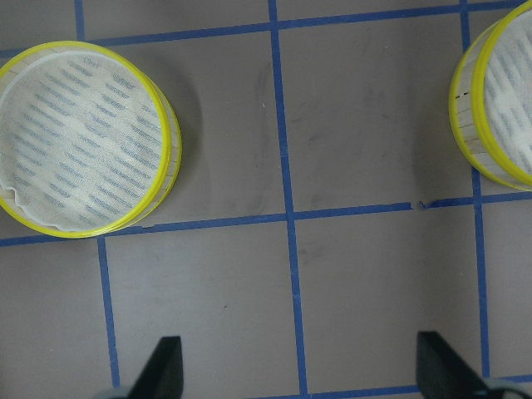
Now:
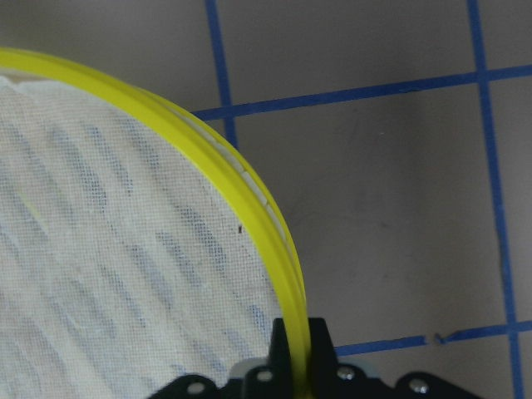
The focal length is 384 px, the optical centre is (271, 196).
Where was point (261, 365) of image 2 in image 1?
on the gripper
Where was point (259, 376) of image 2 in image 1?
on the gripper
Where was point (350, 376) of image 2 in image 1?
on the gripper
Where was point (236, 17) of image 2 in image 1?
out of view
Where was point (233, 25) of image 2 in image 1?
out of view
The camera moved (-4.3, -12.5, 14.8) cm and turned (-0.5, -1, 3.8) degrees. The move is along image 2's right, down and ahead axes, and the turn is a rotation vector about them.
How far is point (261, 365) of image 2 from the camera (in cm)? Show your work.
Match in image 1: it moves with the camera, so can't triangulate
Depth ≈ 12.2 cm
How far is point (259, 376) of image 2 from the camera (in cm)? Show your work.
Match in image 1: it moves with the camera, so can't triangulate
Depth ≈ 11.2 cm
